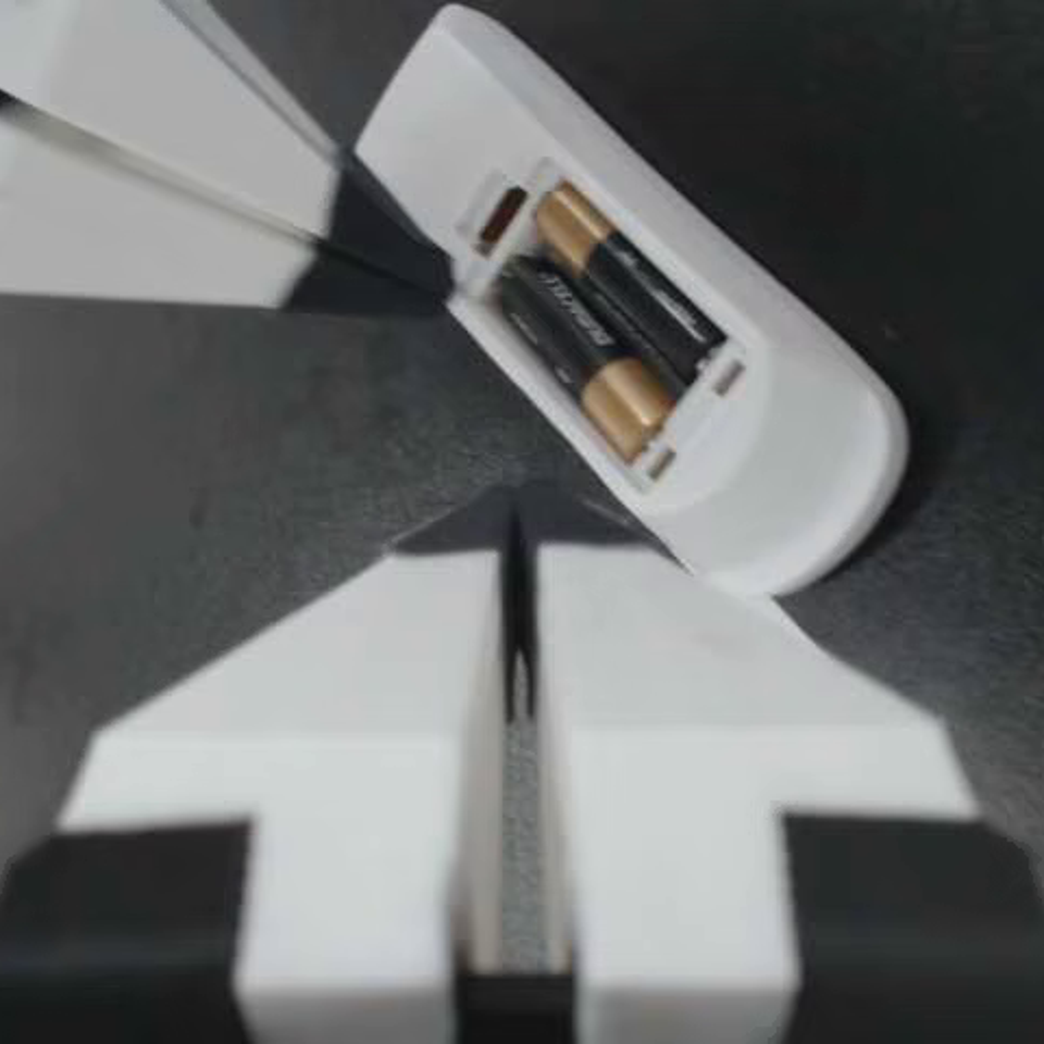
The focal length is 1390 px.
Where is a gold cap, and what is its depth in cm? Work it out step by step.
Location: (573, 227)
Edges: (552, 246), (592, 206)
Span in pixels = √((592 - 552)² + (246 - 206)²) = 57 px
Actual span ≈ 1.1 cm
Depth = focal length · actual span / span in pixels = 1390 · 1.1 / 57 = 26.8 cm
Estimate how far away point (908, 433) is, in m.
0.240
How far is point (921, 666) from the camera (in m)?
0.238
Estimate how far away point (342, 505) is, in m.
0.329
